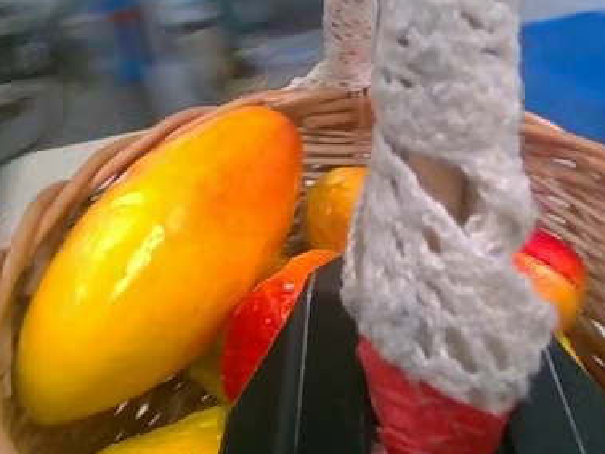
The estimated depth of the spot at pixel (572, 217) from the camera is 22.2 centimeters.
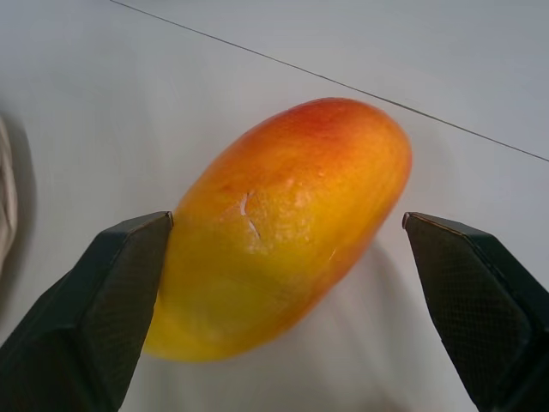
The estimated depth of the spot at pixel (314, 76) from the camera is 18.4 centimeters.
